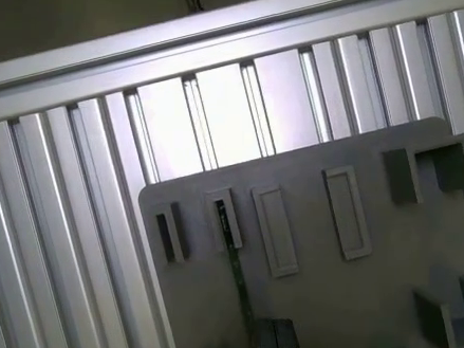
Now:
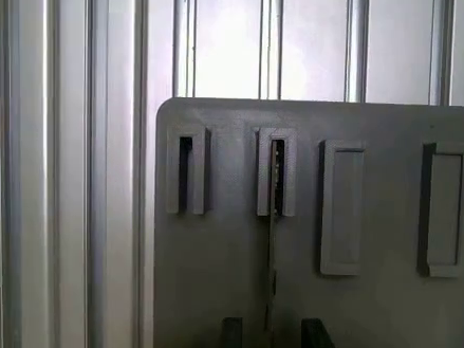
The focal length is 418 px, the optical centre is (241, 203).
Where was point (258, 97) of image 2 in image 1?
[203, 170]
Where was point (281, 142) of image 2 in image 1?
[220, 201]
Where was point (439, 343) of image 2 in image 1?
[370, 302]
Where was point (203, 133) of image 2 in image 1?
[170, 208]
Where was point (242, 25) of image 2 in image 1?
[179, 126]
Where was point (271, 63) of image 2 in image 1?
[205, 145]
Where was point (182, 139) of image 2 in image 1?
[157, 216]
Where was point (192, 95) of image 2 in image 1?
[159, 181]
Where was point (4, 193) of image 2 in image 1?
[51, 280]
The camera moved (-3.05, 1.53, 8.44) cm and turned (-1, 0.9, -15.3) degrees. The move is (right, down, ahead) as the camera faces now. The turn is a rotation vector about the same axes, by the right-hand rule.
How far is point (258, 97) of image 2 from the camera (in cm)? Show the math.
Same point in image 1: (203, 170)
Lens distortion: small
Corrected for the turn = (203, 170) rotated by (1, -0.9, 15.3) degrees = (207, 153)
Shift in y = 153 - 97 = 56 px
Pixels from centre = 153 - 203 = -50 px
Depth = (focal length × move down - pixels from centre × move ahead) / shift = (418 × 1.53 - (-50) × 8.44) / 56 = (639.54 - (-422)) / 56 = 1061.54 / 56 = 19.0 cm
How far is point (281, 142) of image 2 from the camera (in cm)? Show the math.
Same point in image 1: (220, 201)
Lens distortion: small
Corrected for the turn = (220, 201) rotated by (1, -0.9, 15.3) degrees = (216, 187)
Shift in x = 216 - 281 = -65 px
Pixels from centre = 216 - 241 = -25 px
Depth = (focal length × move right - pixels from centre × move ahead) / shift = (418 × (-3.05) - (-25) × 8.44) / (-65) = (-1274.9 - (-211)) / (-65) = -1063.9 / (-65) = 16.4 cm
